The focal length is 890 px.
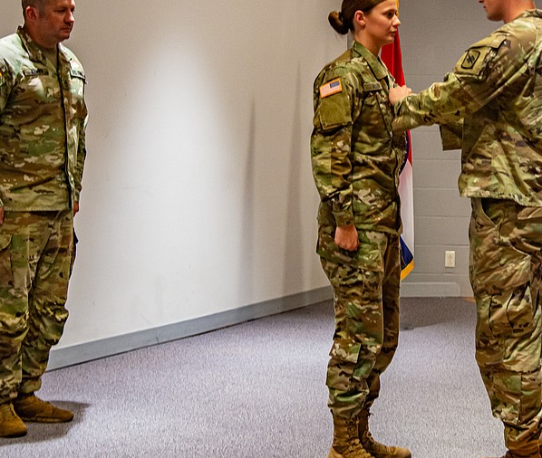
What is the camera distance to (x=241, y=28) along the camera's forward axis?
204 inches

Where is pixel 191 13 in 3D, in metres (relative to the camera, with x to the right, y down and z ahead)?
(-0.42, -1.16, 4.77)

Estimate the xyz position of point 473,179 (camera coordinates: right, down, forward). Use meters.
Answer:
(0.56, -0.14, 2.45)

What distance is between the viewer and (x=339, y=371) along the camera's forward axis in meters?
2.61

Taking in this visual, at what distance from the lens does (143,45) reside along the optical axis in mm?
4461

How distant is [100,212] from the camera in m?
4.24

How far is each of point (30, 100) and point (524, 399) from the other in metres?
1.87

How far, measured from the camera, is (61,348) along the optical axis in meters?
4.02

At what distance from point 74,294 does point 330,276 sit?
1.81 metres

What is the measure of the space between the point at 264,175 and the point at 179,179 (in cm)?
85

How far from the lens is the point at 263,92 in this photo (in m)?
5.44

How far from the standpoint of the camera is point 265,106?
215 inches

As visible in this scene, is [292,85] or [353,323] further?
[292,85]

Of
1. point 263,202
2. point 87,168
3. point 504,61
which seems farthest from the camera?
point 263,202

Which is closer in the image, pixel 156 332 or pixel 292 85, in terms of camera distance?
pixel 156 332

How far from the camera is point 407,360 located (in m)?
4.32

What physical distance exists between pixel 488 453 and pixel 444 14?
4180 mm

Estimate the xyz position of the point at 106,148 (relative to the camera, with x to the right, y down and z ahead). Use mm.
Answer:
(-786, -384, 4266)

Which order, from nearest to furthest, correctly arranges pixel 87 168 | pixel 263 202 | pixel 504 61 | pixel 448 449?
pixel 504 61, pixel 448 449, pixel 87 168, pixel 263 202

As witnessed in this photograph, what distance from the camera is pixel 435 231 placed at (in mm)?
6503

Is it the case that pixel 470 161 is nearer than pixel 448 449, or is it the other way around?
pixel 470 161

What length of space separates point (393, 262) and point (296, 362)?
167 cm

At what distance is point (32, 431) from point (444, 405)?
5.14 ft
